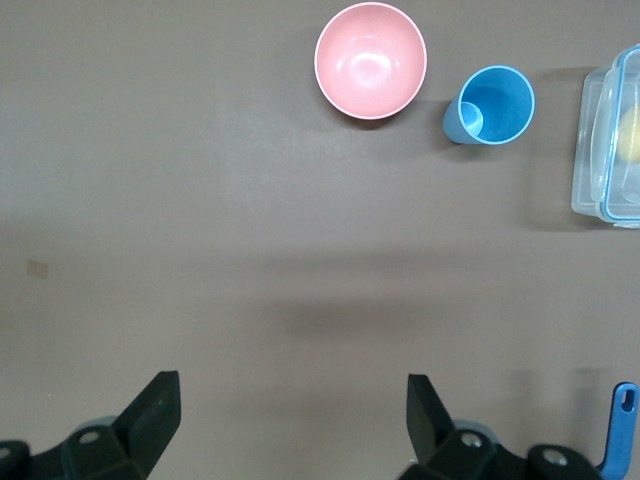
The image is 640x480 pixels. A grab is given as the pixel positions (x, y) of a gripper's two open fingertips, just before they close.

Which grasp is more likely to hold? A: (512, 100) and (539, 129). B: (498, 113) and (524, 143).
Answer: B

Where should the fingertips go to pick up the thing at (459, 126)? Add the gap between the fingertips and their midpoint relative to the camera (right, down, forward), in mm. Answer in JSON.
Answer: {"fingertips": [[467, 151], [469, 72]], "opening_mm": 90, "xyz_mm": [171, -151, 449]}

